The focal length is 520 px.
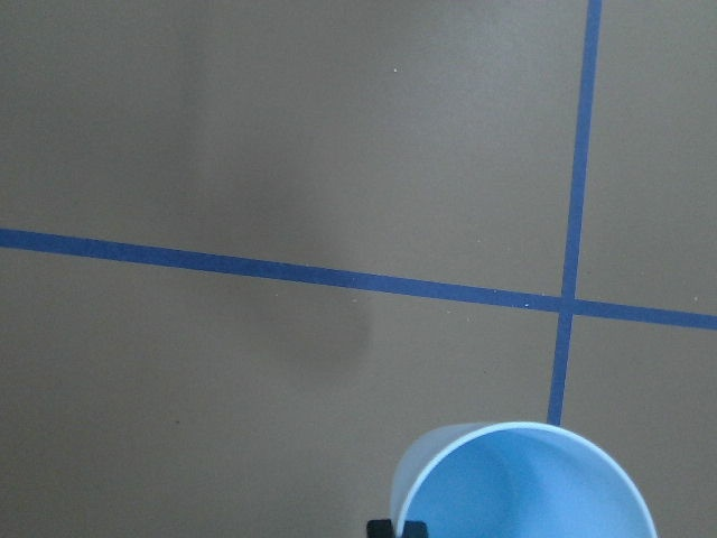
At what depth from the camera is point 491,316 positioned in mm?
334

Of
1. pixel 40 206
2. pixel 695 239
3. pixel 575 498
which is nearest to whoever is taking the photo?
pixel 575 498

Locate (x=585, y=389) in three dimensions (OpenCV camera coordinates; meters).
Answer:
(0.152, 0.079, 0.348)

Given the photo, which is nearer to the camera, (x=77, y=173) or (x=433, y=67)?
(x=77, y=173)

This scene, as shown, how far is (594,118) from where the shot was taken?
34.6 cm

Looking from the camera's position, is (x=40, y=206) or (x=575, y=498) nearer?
(x=575, y=498)

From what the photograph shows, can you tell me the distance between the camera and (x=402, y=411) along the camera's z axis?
0.32 metres

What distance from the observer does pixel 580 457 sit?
21.0 centimetres

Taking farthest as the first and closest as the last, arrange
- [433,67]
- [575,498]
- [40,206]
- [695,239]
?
[695,239] → [433,67] → [40,206] → [575,498]

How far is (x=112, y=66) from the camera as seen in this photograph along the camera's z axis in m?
0.29

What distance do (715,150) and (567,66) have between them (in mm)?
126

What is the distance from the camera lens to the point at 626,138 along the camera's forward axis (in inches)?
13.81

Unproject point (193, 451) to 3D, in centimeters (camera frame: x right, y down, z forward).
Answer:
(-9.6, 10.4, 30.1)

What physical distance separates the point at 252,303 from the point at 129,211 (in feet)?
0.28

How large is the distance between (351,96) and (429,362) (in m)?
0.17

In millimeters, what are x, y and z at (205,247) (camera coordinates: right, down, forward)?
(-88, -14, 300)

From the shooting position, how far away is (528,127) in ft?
1.10

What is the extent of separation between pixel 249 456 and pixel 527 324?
0.631 ft

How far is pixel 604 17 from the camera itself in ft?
1.14

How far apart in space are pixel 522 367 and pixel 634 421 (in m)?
0.09

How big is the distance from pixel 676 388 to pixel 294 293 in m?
0.27

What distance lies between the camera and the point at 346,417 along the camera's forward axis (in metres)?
0.32

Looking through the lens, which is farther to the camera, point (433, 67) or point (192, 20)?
point (433, 67)
